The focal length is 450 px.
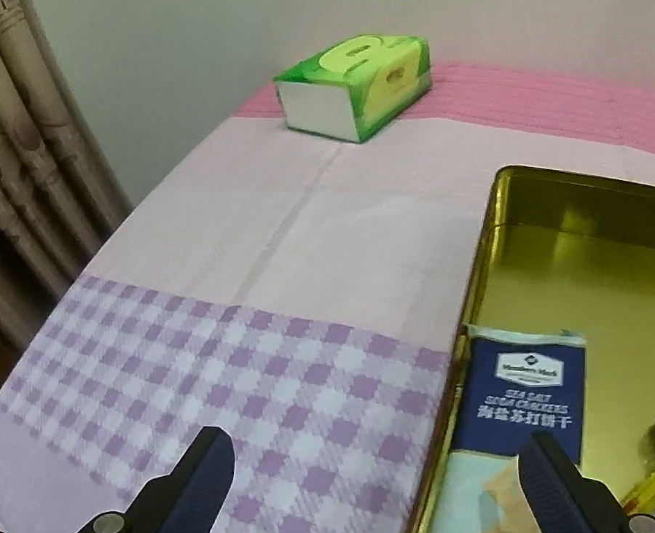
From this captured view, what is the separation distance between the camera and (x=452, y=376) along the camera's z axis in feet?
0.64

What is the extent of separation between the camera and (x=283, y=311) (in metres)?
0.31

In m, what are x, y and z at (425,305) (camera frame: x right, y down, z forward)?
(0.064, 0.025, 0.286)

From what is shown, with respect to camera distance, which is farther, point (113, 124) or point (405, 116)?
point (113, 124)

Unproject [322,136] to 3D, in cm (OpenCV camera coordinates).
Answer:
(-0.7, -13.5, 45.4)

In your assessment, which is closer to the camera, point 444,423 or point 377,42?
point 444,423

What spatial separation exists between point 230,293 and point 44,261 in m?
0.82

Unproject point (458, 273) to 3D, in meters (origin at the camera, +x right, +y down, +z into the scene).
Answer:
(0.090, 0.004, 0.298)

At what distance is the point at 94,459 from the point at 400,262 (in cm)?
26.1

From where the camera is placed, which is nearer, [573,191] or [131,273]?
[573,191]

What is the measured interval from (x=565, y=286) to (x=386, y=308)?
0.405 feet

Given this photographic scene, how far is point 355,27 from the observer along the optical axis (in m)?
0.55

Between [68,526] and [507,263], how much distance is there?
358 mm

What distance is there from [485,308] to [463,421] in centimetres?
9.8

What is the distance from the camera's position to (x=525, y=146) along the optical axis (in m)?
0.39

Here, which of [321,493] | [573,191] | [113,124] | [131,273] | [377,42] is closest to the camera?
[321,493]

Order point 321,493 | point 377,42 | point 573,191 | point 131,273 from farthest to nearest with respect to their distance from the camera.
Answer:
point 377,42 > point 131,273 > point 573,191 > point 321,493

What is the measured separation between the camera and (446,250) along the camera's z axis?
315mm

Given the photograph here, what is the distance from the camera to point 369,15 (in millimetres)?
524

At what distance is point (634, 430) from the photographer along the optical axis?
19.6 cm

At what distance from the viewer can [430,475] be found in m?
0.17

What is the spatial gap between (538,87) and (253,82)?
1.436ft

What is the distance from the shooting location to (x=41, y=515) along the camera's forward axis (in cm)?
23.9
